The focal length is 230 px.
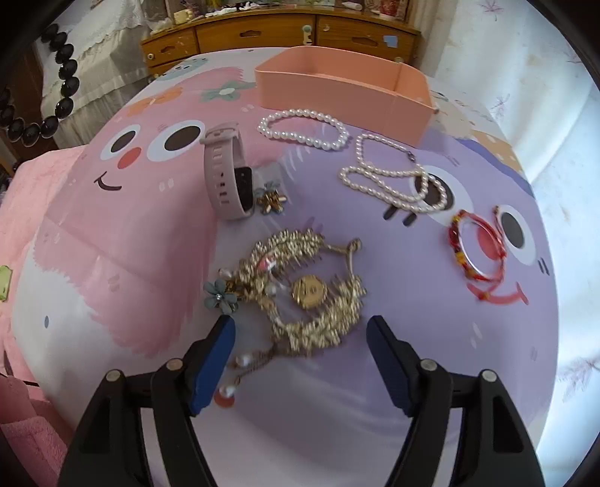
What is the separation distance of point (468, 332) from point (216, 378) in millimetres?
153

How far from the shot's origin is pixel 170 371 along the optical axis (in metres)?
0.066

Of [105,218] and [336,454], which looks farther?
[105,218]

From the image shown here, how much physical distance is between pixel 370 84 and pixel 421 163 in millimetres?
162

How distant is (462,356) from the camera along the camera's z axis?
0.113m

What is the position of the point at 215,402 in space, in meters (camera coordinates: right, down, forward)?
(-0.048, 0.082, 0.105)

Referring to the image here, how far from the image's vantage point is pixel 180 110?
218 millimetres

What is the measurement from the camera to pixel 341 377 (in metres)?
0.112

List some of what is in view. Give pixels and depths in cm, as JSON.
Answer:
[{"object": "gold jewelry", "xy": [300, 289], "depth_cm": 13.0}]

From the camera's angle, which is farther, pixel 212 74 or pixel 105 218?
pixel 212 74

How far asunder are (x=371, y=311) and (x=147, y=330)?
141 millimetres

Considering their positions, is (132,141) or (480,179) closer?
(480,179)

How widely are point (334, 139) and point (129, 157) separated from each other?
220 millimetres

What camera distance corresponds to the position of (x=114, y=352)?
0.111 metres

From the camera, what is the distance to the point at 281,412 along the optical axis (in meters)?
0.105

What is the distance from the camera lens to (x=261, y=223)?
0.149 m

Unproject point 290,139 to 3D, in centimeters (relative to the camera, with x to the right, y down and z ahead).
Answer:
(-1.0, -10.4, 18.3)

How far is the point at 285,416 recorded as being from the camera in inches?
4.08
